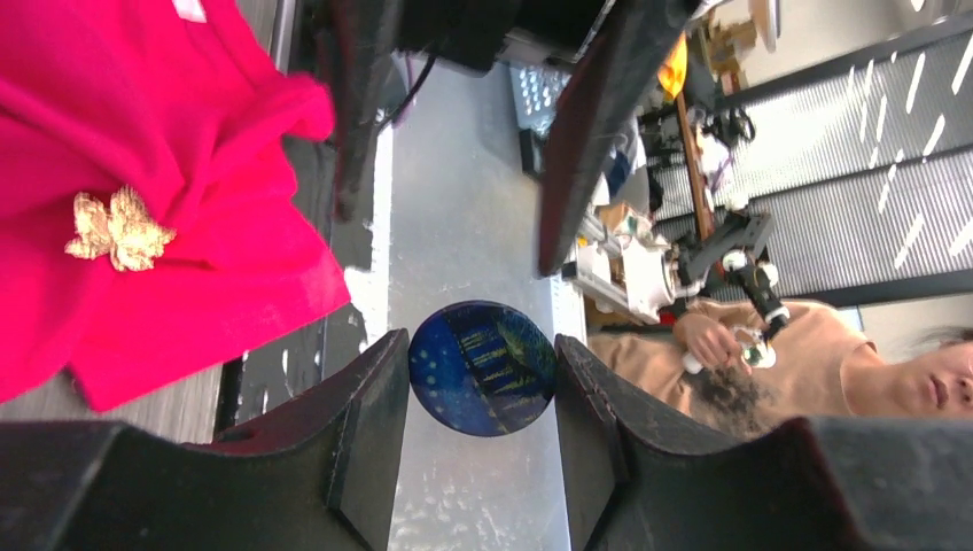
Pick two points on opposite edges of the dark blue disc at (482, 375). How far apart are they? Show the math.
Physical size ≈ 3.7 cm
Endpoints: (482, 300), (482, 436)
Size in the image = 436 − 300 = 136 px
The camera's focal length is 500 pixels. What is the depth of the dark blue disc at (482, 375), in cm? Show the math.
Depth = focal length × physical size / size in the image = 500 × 3.7 / 136 = 13.6 cm
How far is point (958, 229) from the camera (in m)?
3.19
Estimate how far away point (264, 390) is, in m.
0.33
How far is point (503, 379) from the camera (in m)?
0.13
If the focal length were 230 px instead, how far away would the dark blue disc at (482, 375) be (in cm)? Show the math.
Depth = focal length × physical size / size in the image = 230 × 3.7 / 136 = 6.3 cm
